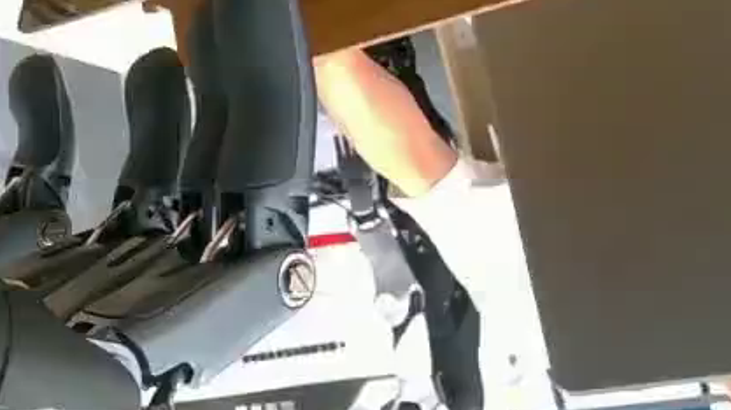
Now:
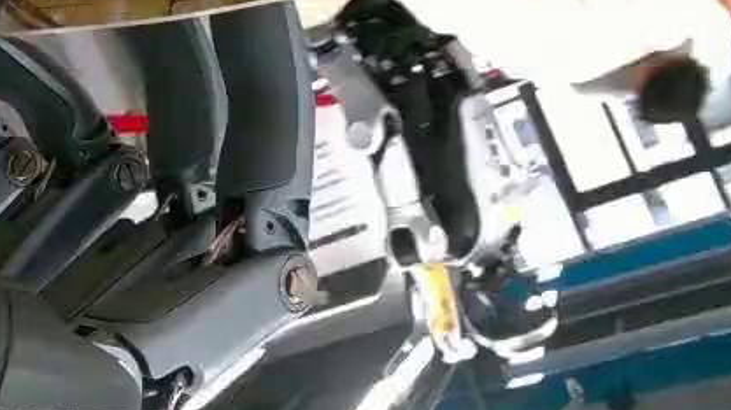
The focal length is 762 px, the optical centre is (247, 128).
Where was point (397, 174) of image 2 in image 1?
[414, 349]
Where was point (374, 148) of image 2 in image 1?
[398, 320]
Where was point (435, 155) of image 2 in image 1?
[451, 332]
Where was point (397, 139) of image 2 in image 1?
[419, 316]
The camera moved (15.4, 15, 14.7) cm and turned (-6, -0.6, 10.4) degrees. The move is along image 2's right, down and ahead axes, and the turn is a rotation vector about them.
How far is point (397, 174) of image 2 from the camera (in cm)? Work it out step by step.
In image 1: (414, 349)
Lens distortion: small
Corrected for the turn = (414, 349) rotated by (6, 0.6, -10.4) degrees = (448, 232)
Shift in y = 232 - 174 = 58 px
Pixels from centre = 232 - 128 = 104 px
Depth = (focal length * move down - pixels from centre * move ahead) / shift = (762 * 15 - 104 * 14.7) / 58 = (11430 - 1528.8) / 58 = 9901.2 / 58 = 170.7 cm
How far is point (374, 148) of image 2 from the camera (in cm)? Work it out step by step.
In image 1: (398, 320)
Lens distortion: small
Corrected for the turn = (398, 320) rotated by (6, 0.6, -10.4) degrees = (428, 207)
Shift in y = 207 - 148 = 59 px
Pixels from centre = 207 - 128 = 79 px
Depth = (focal length * move down - pixels from centre * move ahead) / shift = (762 * 15 - 79 * 14.7) / 59 = (11430 - 1161.3) / 59 = 10268.7 / 59 = 174.0 cm
